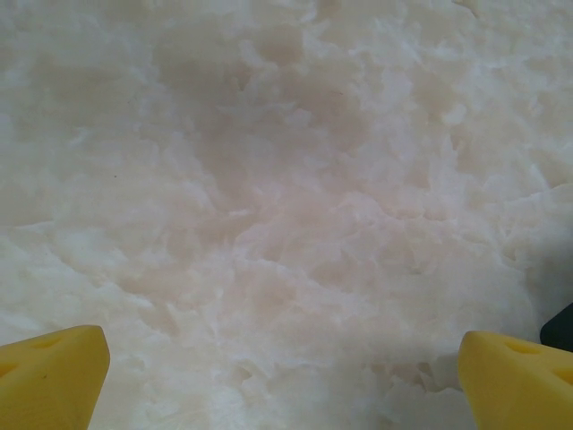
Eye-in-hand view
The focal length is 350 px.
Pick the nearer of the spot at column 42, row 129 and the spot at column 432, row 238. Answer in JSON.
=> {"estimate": "spot at column 42, row 129"}
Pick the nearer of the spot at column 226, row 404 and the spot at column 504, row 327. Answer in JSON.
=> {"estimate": "spot at column 226, row 404"}
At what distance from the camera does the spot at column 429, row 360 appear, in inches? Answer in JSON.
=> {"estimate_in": 10.2}
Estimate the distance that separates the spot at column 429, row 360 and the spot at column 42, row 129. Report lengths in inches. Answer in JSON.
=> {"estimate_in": 12.4}
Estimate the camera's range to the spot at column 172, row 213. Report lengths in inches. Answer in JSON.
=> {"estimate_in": 9.4}
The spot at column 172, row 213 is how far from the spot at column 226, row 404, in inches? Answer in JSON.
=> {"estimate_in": 5.1}
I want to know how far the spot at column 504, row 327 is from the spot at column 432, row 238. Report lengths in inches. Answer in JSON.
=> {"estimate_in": 3.6}
